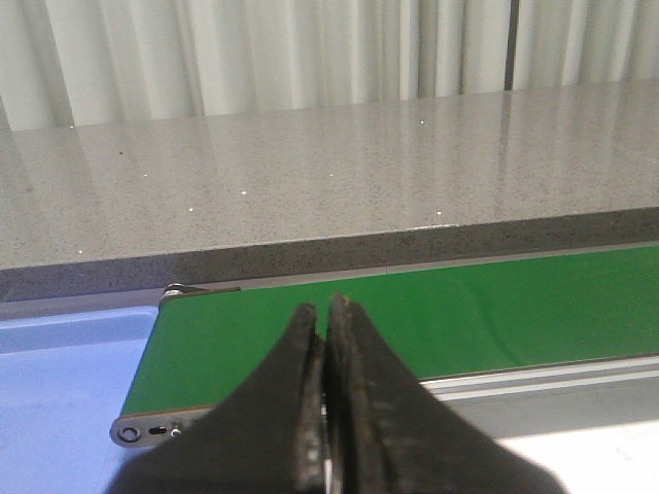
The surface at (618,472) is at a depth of 37 centimetres.
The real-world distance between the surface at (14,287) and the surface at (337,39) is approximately 82 centimetres.
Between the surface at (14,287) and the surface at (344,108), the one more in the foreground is the surface at (14,287).
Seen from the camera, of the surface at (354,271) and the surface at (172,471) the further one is the surface at (354,271).
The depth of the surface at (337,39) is 111 centimetres.
